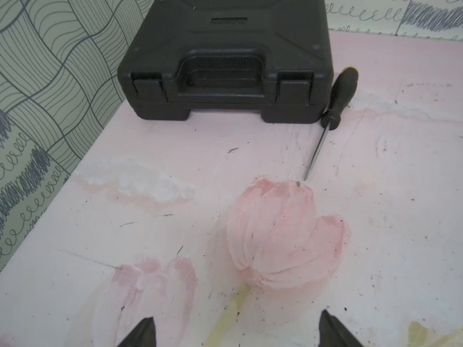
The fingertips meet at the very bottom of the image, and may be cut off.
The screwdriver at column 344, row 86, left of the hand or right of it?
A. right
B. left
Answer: A. right
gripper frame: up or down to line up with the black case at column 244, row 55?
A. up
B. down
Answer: A. up
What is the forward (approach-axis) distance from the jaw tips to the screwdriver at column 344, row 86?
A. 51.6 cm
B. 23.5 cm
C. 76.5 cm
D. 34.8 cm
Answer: B. 23.5 cm
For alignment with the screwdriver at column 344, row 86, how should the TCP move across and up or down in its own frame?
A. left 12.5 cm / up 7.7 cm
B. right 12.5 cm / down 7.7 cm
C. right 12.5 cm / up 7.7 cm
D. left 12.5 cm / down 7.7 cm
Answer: C. right 12.5 cm / up 7.7 cm
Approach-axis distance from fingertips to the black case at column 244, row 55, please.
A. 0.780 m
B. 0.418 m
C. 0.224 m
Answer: C. 0.224 m
